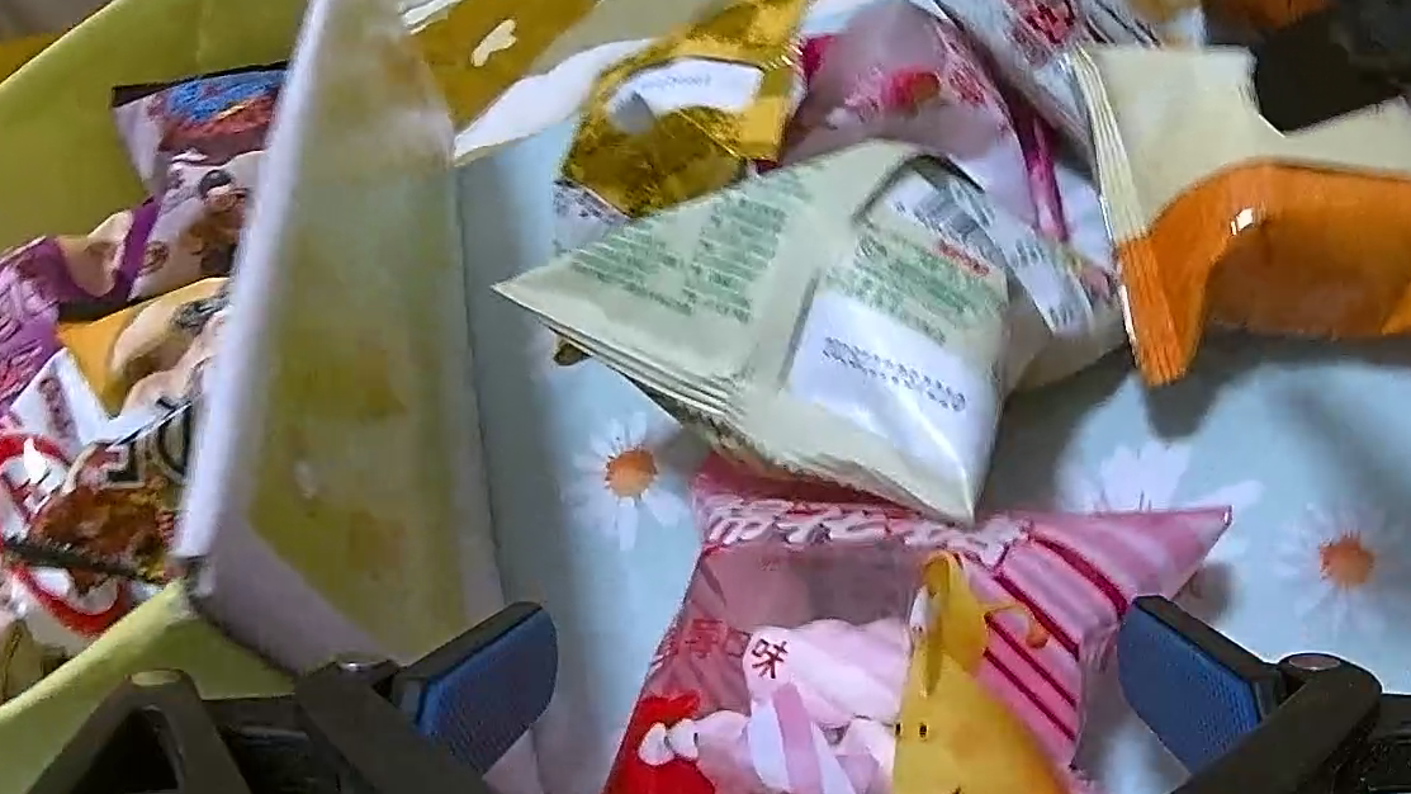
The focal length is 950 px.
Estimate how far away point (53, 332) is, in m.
0.216
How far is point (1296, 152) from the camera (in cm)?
19.4
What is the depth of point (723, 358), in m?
0.173
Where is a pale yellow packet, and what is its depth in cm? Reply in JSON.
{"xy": [842, 313], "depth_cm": 16.2}
